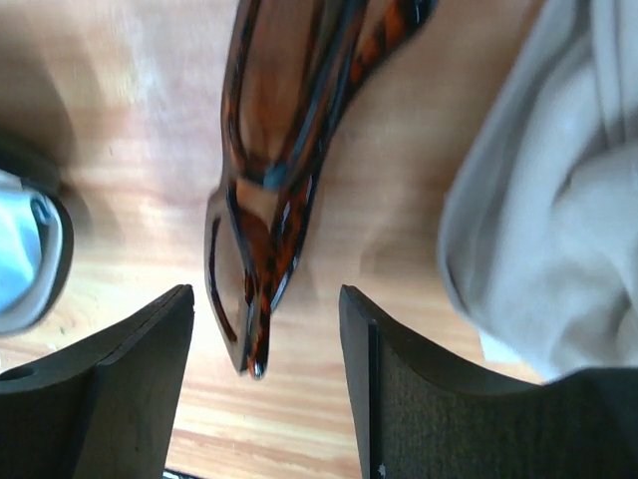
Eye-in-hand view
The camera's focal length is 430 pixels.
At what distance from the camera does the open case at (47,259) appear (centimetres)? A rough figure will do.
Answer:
I'd estimate 16 cm.
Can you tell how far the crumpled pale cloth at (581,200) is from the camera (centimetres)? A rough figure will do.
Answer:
Looks like 10 cm.
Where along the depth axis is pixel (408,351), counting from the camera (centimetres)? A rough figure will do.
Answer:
Somewhere near 9 cm.
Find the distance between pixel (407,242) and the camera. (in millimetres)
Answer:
Around 147 mm.
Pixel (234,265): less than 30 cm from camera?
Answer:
yep
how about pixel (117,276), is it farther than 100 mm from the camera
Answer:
yep
